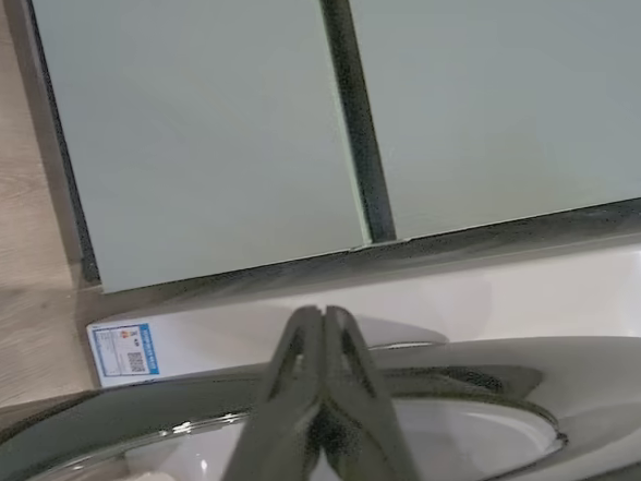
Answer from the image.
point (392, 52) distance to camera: 0.44 m.
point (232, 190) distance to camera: 0.55 m.
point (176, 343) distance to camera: 0.62 m.
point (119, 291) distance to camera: 0.66 m.
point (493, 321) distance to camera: 0.44 m.
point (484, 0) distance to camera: 0.40 m.
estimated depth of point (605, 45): 0.37 m.
